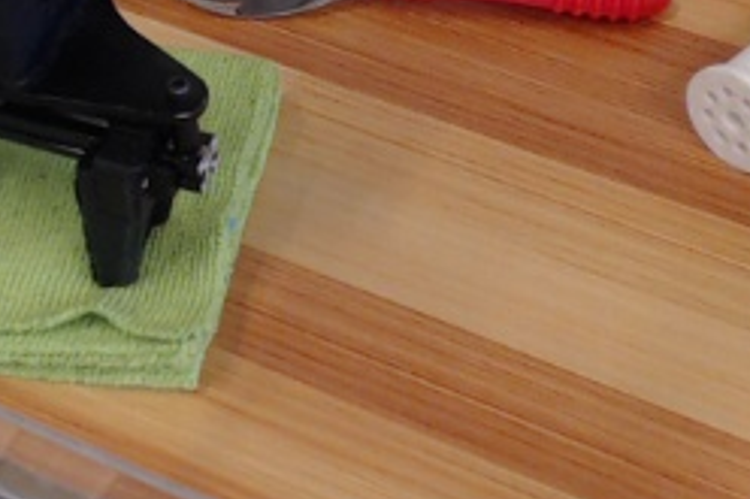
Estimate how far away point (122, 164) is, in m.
0.401
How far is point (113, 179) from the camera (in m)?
0.402
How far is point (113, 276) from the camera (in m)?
0.435
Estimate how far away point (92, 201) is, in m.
0.411
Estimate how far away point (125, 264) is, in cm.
42.8
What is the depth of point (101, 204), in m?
0.410
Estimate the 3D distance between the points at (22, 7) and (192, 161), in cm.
5.2
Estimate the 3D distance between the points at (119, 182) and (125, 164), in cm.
0.4
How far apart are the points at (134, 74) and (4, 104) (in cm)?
3.8
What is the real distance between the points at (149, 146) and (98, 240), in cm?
3.1
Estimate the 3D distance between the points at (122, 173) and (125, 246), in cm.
2.7
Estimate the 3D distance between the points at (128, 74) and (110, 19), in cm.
1.7
